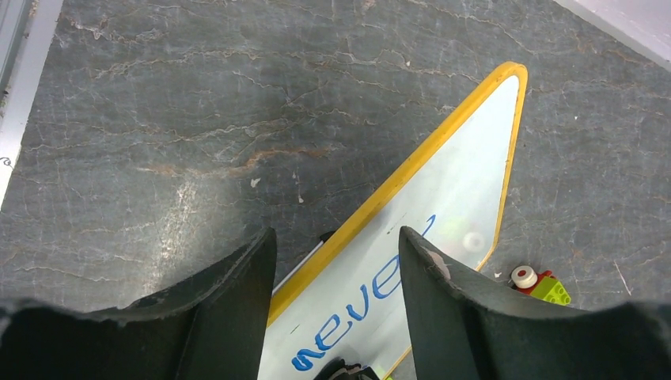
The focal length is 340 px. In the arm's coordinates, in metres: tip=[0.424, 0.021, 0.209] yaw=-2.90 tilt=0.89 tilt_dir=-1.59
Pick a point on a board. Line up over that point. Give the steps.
Board: at (336, 318)
Spot straight below the gripper: (336, 234)
Error right in the image ≈ 0.008 m
Error up in the image ≈ -0.049 m
Image right, in the arm's axes = (cos(yaw), sin(yaw)) = (cos(-2.90), sin(-2.90)) = (-0.971, -0.239)
Image up, in the arm's axes = (-sin(yaw), cos(yaw)) = (0.239, -0.971)
Move = error right × image right + error up × image up = 0.008 × (-0.971, -0.239) + (-0.049) × (0.239, -0.971) = (-0.019, 0.046) m
Goal = tip + move = (0.424, 0.021) + (-0.019, 0.046) = (0.405, 0.067) m
Distance to move = √((-0.019)² + 0.046²) = 0.050 m
Lined up before the move (within 0.02 m)? 0.050 ≥ 0.02, so no
